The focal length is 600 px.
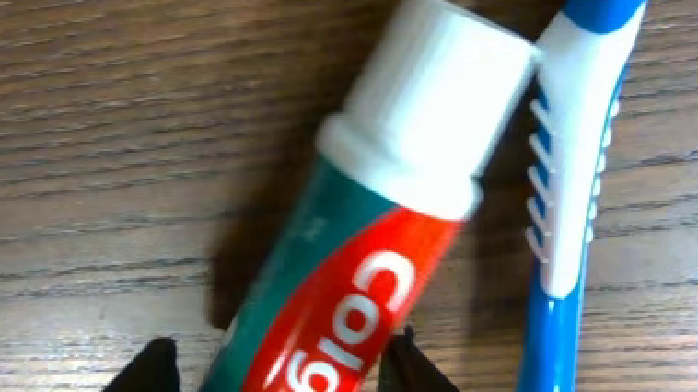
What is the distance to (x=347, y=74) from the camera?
9.0cm

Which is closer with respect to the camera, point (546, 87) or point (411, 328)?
point (546, 87)

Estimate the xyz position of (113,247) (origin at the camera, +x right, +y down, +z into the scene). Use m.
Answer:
(-0.041, 0.009, 0.102)

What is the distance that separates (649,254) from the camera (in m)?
0.099

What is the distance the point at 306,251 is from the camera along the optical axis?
0.077 metres

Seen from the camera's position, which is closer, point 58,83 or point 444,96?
point 444,96

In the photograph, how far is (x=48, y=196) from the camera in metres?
0.099

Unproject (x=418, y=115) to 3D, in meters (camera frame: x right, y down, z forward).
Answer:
(0.008, -0.010, 0.072)

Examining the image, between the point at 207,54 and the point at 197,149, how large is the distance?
16 millimetres

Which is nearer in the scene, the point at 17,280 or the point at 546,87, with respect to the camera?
the point at 546,87

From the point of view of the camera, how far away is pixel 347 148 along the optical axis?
75 mm

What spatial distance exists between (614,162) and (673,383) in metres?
0.041

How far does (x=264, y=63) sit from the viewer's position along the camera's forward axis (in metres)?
0.090

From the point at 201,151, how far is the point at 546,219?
5.3cm

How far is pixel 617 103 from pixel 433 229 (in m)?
0.036

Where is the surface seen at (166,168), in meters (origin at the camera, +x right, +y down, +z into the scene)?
(-0.030, -0.005, 0.096)

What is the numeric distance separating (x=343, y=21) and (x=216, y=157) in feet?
0.097

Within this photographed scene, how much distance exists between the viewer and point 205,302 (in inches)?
4.13

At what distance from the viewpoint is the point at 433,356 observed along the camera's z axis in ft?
0.352

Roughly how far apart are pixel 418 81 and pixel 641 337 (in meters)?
0.063

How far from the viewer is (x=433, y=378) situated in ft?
0.265
